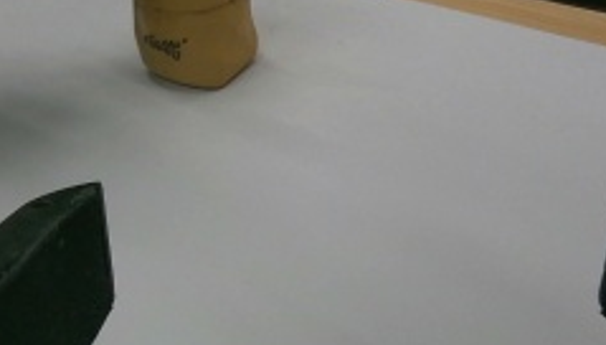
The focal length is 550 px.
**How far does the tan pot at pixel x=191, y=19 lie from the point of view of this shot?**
about 34.3 centimetres

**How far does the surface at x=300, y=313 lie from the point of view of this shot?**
about 24.1 centimetres

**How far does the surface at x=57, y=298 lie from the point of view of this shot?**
about 7.4 centimetres

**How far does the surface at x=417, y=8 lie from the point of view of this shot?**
about 45.2 centimetres

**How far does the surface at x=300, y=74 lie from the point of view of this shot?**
about 38.6 centimetres

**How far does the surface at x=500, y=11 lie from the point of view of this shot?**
about 47.6 centimetres

